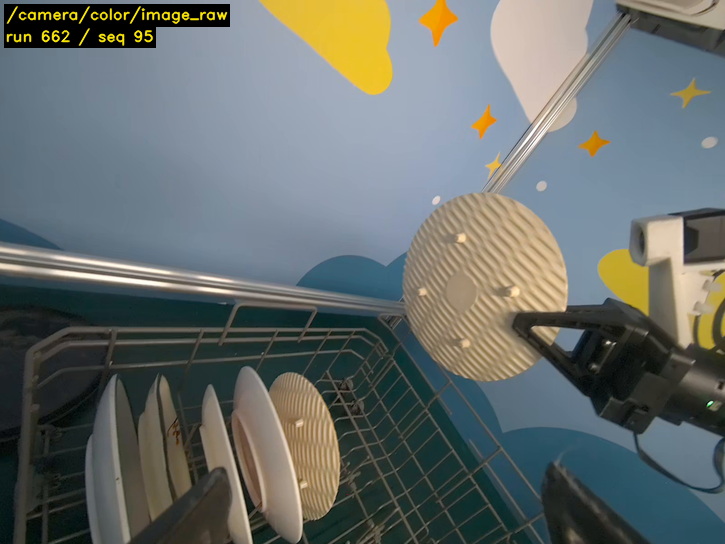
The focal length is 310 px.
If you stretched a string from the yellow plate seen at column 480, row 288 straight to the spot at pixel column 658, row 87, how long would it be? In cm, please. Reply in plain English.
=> approx 76.1 centimetres
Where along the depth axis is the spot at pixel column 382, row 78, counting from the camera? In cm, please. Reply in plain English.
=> Looks like 55.4 centimetres.
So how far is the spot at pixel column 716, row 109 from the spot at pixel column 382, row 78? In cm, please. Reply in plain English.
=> That's roughly 66.5 centimetres.
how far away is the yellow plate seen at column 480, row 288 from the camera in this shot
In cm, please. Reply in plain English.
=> Looks like 27.8 centimetres.
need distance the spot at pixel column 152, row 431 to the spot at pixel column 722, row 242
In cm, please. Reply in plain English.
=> Around 43.1 centimetres, point to point.
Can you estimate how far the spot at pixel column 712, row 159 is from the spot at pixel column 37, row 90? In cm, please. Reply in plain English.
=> approx 106.7 centimetres
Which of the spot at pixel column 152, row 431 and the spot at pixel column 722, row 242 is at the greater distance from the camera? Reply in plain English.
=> That would be the spot at pixel column 152, row 431.
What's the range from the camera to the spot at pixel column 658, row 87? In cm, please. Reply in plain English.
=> 65.9 centimetres, roughly.
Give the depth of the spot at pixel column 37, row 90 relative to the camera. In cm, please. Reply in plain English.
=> Approximately 39.2 centimetres.
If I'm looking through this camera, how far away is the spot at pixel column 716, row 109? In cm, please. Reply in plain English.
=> That's 58.9 centimetres.
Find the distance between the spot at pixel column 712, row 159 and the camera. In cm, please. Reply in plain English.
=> I'd say 58.0 centimetres.
